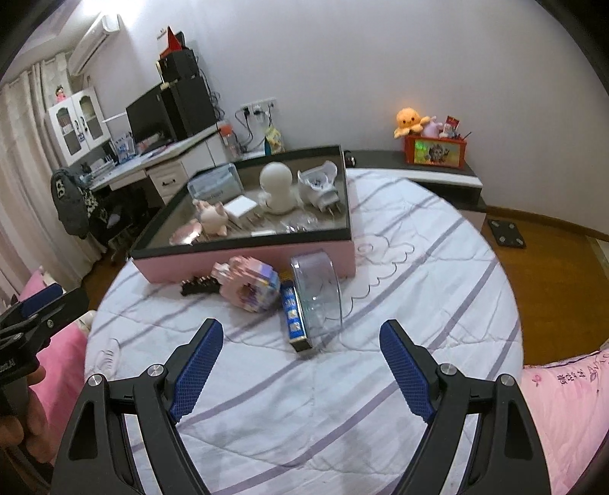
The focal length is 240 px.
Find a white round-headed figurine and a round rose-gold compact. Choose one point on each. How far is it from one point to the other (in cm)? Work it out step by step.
White round-headed figurine: at (278, 200), depth ≈ 30.3 cm
Round rose-gold compact: at (191, 231), depth ≈ 25.1 cm
Difference across the image ≈ 10.8 cm
Depth difference = 30.3 - 25.1 = 5.2 cm
Total distance = sqrt(difference across the image^2 + depth difference^2) = sqrt(10.8^2 + 5.2^2) = 12.0 cm
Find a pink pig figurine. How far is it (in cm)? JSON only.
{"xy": [212, 217], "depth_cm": 30.1}
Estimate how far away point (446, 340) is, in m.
0.157
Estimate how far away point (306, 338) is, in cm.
17.6
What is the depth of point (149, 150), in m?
1.343
